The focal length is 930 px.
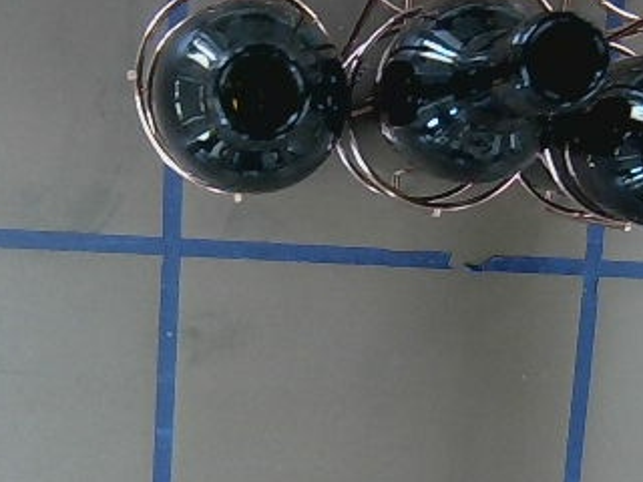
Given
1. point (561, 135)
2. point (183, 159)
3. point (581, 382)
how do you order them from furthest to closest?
point (581, 382)
point (561, 135)
point (183, 159)

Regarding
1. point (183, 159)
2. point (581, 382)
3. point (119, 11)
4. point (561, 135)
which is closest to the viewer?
point (183, 159)

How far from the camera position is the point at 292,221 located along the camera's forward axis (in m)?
0.511

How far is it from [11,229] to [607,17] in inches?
13.55

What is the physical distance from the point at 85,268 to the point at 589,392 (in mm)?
295

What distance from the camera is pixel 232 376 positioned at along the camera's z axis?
516 mm

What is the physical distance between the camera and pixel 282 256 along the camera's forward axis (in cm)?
51.3

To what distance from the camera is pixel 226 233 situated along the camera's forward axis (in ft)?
1.670

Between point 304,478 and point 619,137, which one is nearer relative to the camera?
point 619,137

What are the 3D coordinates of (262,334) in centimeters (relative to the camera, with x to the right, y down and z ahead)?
(-3.3, 5.2, 51.5)

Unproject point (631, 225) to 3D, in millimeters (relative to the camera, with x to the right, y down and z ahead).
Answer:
(175, -9, 517)

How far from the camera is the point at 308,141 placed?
12.66 inches

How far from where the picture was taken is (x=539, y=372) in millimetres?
530

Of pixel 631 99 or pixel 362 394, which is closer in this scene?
pixel 631 99

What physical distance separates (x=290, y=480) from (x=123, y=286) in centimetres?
14.4

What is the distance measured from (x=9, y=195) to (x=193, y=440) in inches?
6.48

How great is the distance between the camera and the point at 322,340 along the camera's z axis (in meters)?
0.518

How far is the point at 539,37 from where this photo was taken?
25.8 centimetres

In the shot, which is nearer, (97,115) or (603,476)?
(97,115)

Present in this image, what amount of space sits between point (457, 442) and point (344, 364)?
0.267ft

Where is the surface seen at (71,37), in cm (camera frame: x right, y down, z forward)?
(-12.9, -10.5, 49.4)

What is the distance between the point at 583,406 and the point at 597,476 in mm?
45

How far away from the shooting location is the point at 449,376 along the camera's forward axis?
0.526 metres
